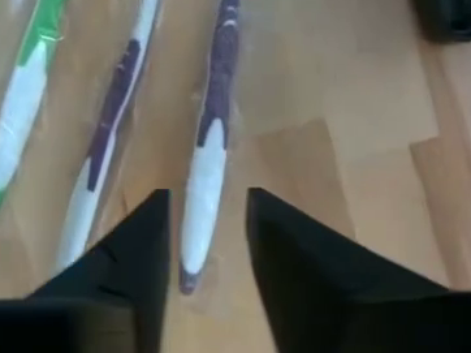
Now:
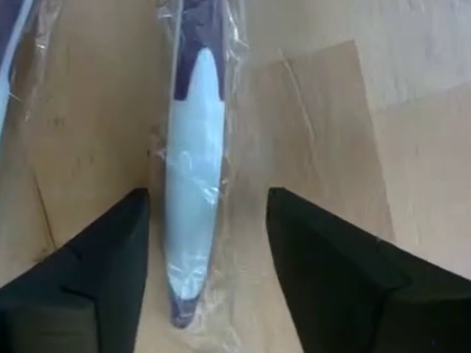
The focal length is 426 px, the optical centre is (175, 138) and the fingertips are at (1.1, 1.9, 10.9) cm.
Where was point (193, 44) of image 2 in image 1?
[210, 115]
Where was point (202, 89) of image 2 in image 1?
[213, 141]
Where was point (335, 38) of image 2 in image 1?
[311, 116]
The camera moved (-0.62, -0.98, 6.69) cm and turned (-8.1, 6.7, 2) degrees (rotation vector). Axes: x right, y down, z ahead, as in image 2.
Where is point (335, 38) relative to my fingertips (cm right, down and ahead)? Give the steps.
In image 1: (311, 116)
Lens distortion: small
With the camera's turn undone = (311, 116) rotated by (8.1, -6.7, -2) degrees = (258, 52)
Shift in x = 258 − 335 = -77 px
Pixels from centre = 258 − 175 = 83 px
Depth = (focal length × move right − pixels from centre × move ahead) ÷ shift = (426 × (-0.62) − 83 × 6.69) ÷ (-77) = (-264.12 − 555.27) ÷ (-77) = -819.39 ÷ (-77) = 10.6 cm
Right of the camera = (x − centre x) × depth ÷ focal length = (335 − 175) × 10.6 ÷ 426 = 4.0 cm
Down from the camera = (y − centre y) × depth ÷ focal length = (38 − 138) × 10.6 ÷ 426 = -2.5 cm
Offset = (right, down, depth) − fingertips = (4.0, -2.5, 10.6) − (1.1, 1.9, 10.9) = (2.9, -4.4, -0.3) cm
Is that point where the fingertips would close? no
